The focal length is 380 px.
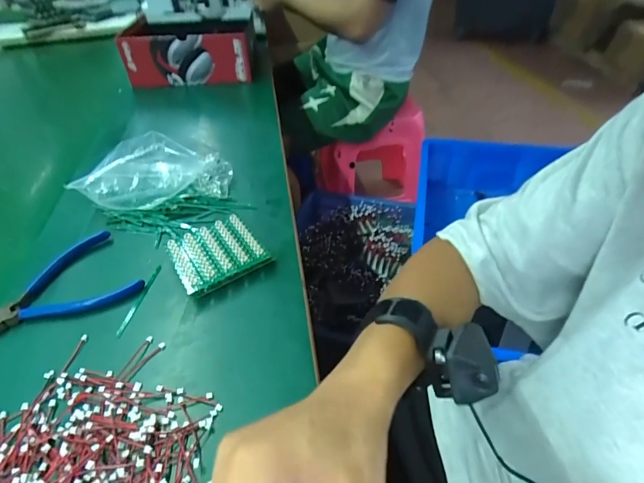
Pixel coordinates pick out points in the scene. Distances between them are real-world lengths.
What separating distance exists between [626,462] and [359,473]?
186 millimetres

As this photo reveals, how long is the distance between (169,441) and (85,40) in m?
1.42

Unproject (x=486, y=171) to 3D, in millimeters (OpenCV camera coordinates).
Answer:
(468, -198, 1092)

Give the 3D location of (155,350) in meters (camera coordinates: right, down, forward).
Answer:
(-0.146, 0.096, 0.337)

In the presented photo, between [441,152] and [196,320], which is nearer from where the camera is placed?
[196,320]

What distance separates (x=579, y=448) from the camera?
0.27 meters

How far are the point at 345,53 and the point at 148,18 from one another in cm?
54.1

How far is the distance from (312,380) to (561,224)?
23.0cm

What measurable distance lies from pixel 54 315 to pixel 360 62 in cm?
102.0

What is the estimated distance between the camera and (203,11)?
114.5 centimetres

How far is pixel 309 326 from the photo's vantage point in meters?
0.36

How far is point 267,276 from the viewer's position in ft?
1.30

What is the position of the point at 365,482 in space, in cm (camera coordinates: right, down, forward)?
(2.0, 10.8, 17.2)

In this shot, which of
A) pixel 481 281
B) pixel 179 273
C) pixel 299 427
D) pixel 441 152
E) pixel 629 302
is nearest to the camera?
pixel 299 427

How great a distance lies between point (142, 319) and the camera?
1.199 feet

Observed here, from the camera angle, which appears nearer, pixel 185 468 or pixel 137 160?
pixel 185 468

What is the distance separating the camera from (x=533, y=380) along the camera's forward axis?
0.30 m

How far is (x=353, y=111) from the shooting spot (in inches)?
44.30

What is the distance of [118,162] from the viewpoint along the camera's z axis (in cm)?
47.6

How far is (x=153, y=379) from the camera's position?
1.043 ft

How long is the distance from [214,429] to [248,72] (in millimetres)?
698

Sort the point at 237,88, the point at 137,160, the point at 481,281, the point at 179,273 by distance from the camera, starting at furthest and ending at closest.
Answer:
the point at 237,88 → the point at 137,160 → the point at 179,273 → the point at 481,281
